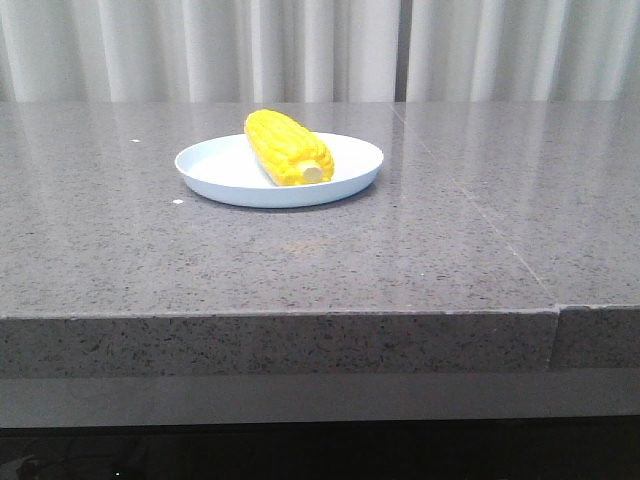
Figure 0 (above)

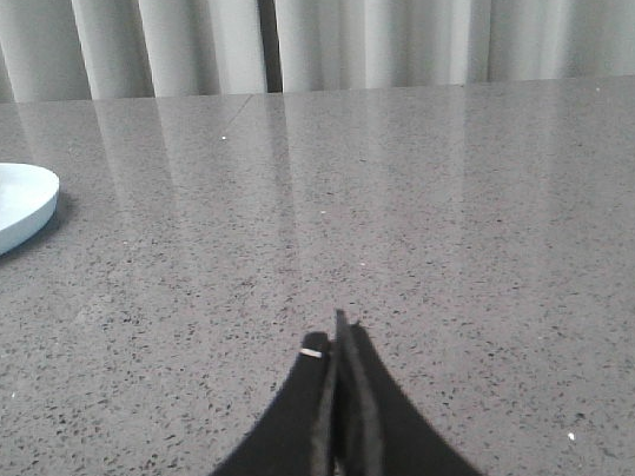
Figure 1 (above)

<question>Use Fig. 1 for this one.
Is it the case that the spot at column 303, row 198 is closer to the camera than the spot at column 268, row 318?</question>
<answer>no</answer>
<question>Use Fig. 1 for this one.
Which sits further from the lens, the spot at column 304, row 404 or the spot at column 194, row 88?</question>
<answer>the spot at column 194, row 88</answer>
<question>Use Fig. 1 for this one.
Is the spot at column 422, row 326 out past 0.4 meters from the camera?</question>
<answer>no</answer>
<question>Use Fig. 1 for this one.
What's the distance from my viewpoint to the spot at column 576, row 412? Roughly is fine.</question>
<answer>0.22 meters</answer>
